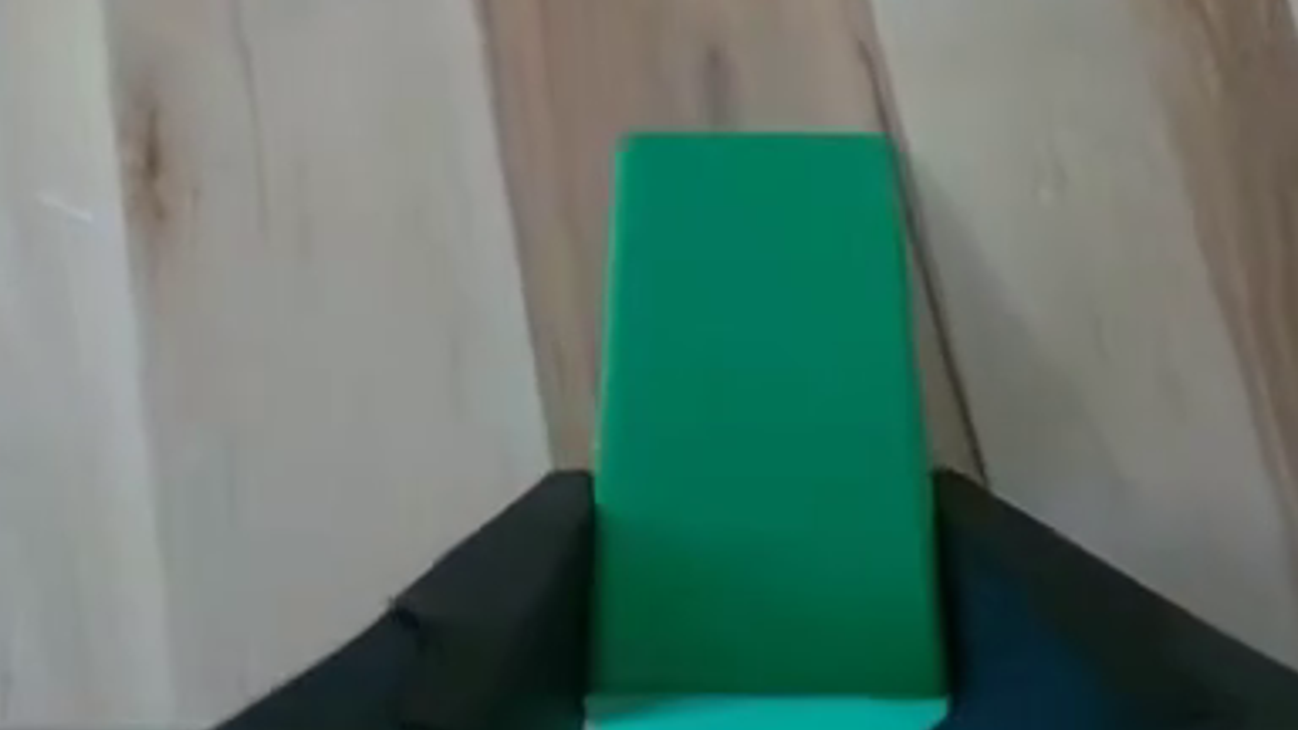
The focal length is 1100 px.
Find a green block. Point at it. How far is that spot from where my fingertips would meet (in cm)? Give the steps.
Where the fingertips would meet: pixel (758, 529), depth ≈ 11.0 cm
Green block: pixel (765, 495), depth ≈ 9.6 cm
Forward = object depth - fingertip depth = 9.6 - 11.0 = -1.4 cm
Right of the fingertips ≈ -0.1 cm
Down from the fingertips ≈ -0.5 cm
Straight-line distance = √(forward² + right² + down²) = √((-1.4)² + (-0.1)² + (-0.5)²) = 1.5 cm
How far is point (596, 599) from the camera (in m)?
0.092
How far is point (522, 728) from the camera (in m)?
0.070
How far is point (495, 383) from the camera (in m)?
0.118
